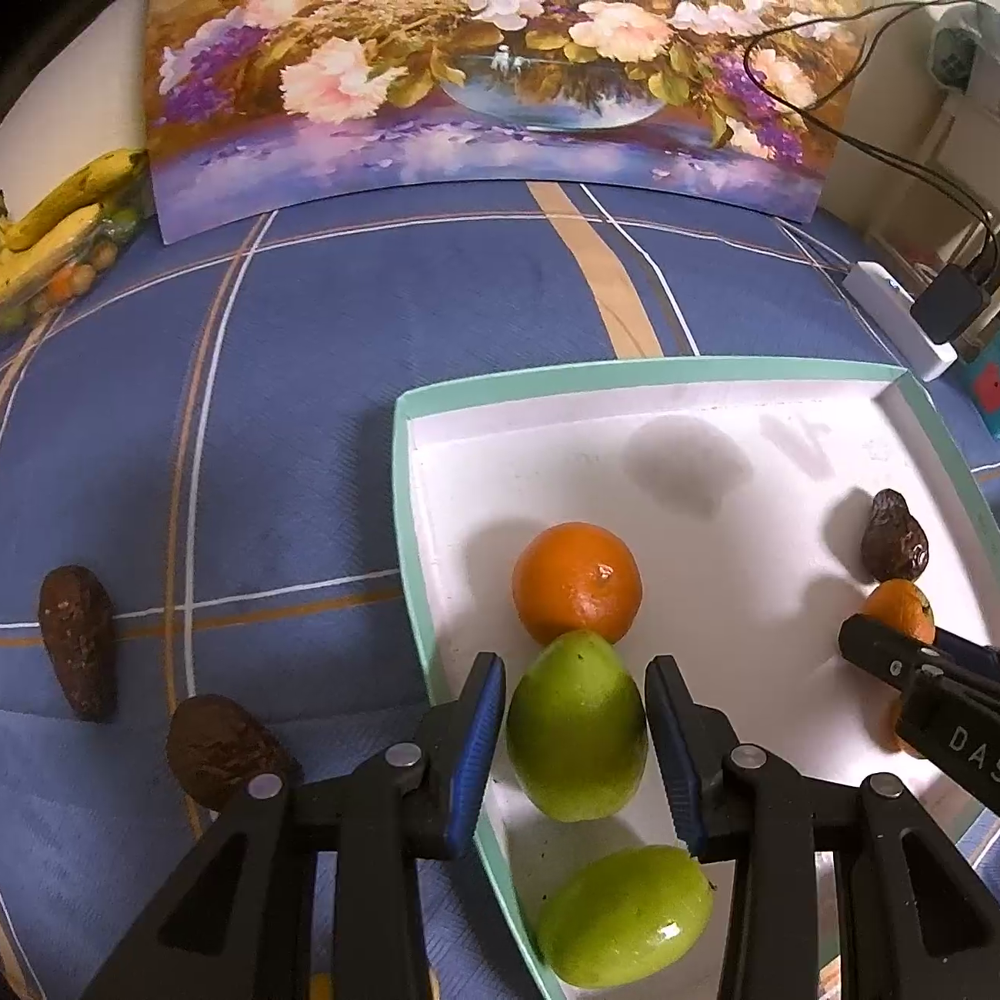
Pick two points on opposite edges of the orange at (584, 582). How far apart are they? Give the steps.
True size ≈ 3.7 cm
Edges: (511, 584), (641, 581)
Apparent size = √((641 − 511)² + (584 − 581)²) = 130 px
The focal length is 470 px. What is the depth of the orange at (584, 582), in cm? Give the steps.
Distance from the camera = focal length × true size / apparent size = 470 × 3.7 / 130 = 13.4 cm
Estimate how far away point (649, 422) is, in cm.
19.5
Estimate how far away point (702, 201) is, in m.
0.325
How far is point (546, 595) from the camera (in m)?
0.127
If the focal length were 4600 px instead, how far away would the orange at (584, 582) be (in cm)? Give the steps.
Distance from the camera = focal length × true size / apparent size = 4600 × 3.7 / 130 = 130.9 cm
